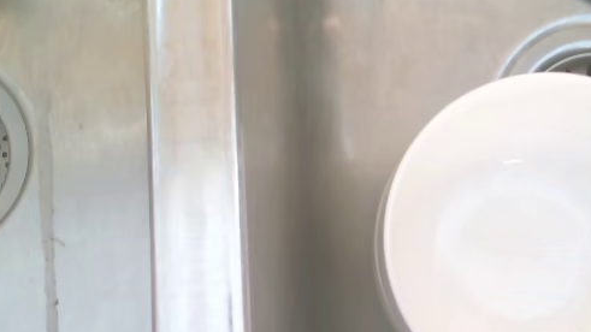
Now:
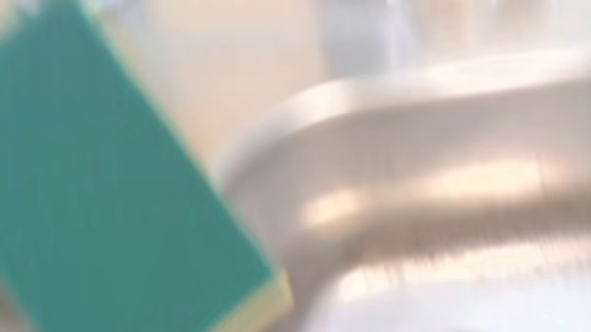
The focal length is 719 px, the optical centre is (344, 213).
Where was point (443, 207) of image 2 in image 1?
out of view
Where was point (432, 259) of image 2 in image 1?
out of view
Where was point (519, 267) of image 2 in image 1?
out of view
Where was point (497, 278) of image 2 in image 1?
out of view
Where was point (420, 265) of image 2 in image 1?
out of view
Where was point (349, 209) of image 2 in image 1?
out of view
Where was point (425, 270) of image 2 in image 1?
out of view
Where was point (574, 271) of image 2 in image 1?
out of view
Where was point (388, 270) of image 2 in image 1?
out of view
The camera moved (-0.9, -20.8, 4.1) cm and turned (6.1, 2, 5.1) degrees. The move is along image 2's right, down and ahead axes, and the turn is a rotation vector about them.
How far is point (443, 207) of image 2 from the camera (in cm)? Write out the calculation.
Same point in image 1: out of view, so can't triangulate
Depth ≈ 38.0 cm
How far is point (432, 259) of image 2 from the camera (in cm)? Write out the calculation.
Same point in image 1: out of view, so can't triangulate
Depth ≈ 40.3 cm
